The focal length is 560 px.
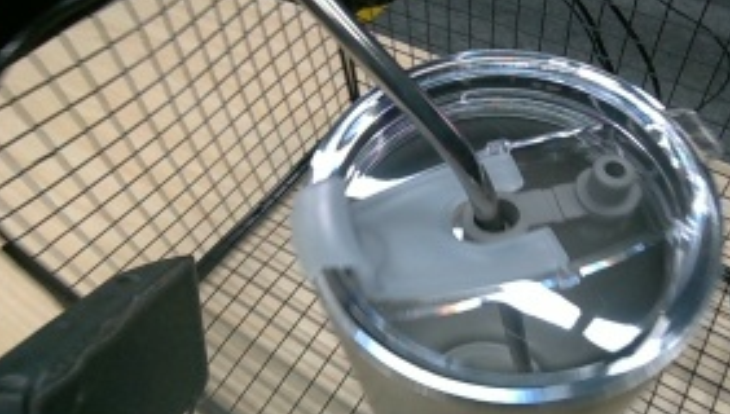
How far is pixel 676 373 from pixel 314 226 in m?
0.226

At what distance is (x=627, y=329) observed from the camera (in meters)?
0.097

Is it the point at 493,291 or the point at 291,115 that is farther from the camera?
the point at 291,115

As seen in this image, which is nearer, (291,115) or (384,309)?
(384,309)

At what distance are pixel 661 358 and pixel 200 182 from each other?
31.9 cm

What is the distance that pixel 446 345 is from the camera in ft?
0.333

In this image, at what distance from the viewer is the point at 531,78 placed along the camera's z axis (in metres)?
0.144

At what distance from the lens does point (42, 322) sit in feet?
1.065

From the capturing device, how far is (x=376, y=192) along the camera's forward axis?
127 mm

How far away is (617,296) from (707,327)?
0.208 metres

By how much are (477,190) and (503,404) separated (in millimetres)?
44

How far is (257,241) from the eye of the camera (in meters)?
0.334

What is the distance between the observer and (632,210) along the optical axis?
0.378ft

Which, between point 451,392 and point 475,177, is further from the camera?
point 475,177

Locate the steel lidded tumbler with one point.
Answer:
(513, 301)

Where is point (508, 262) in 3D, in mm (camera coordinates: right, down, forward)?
(29, 11, 111)

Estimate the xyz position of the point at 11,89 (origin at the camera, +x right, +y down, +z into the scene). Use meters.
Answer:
(-0.264, -0.088, 0.457)

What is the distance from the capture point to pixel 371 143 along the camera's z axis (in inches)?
5.25
